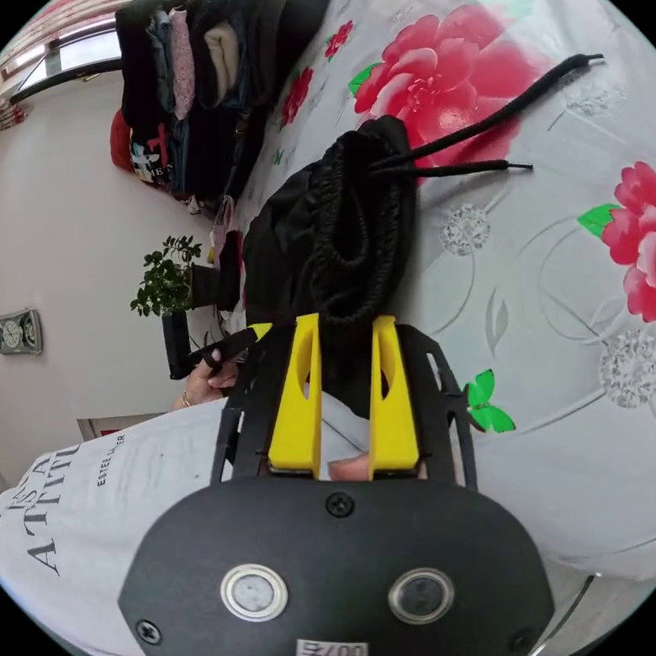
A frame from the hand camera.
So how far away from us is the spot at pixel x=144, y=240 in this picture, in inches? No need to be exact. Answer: Looks like 38 inches.
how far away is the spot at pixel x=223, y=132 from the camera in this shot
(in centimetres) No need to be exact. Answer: Somewhere near 41 centimetres.
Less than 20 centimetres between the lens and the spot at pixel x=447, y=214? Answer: yep
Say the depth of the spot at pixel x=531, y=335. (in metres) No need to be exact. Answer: It's about 0.08 metres away.
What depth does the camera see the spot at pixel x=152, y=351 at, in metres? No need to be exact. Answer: The spot at pixel x=152, y=351 sits about 1.05 metres away.
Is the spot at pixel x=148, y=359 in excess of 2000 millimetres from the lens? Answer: nope
